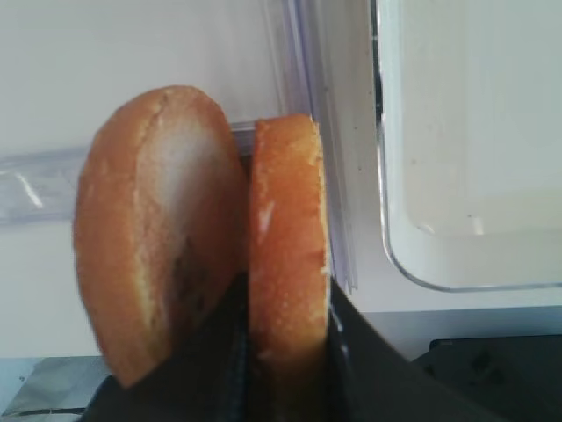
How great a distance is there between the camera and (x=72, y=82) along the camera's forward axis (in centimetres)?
17.3

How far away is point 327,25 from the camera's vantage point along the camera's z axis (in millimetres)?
152

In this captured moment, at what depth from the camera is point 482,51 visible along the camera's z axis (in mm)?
151

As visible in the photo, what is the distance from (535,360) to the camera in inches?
8.46

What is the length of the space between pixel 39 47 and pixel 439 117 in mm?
156

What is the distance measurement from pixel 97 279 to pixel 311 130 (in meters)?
0.055

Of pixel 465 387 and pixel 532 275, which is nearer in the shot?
pixel 532 275

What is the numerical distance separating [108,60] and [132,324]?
0.113 meters

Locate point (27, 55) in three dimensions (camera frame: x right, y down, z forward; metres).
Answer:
(-0.099, -0.053, 0.169)

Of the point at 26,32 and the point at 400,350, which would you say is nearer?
the point at 26,32

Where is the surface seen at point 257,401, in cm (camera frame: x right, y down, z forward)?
(-0.5, 4.1, 8.4)

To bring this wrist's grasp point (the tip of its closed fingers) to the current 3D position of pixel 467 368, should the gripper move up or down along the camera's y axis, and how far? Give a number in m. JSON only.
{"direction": "down", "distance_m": 0.062}

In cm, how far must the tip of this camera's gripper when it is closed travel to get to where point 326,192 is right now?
7.3

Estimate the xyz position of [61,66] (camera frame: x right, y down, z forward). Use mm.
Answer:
(-86, -49, 170)

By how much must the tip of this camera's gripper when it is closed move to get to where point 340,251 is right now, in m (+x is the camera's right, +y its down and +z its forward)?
(0.026, 0.000, 0.079)

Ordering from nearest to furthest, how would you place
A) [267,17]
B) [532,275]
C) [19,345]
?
[267,17] < [532,275] < [19,345]

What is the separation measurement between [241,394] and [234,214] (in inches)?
2.96

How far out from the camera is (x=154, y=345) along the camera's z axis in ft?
0.312

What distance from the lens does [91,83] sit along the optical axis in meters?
0.172

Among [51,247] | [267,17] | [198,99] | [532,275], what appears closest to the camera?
[198,99]

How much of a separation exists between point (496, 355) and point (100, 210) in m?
0.209

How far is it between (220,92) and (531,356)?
0.645 ft

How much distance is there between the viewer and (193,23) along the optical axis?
0.157 metres

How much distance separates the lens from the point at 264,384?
0.274 feet

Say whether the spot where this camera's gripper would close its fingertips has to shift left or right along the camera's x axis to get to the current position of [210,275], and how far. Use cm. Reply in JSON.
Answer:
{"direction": "left", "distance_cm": 2.1}

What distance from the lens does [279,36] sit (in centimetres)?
15.6

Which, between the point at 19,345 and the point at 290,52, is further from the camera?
the point at 19,345
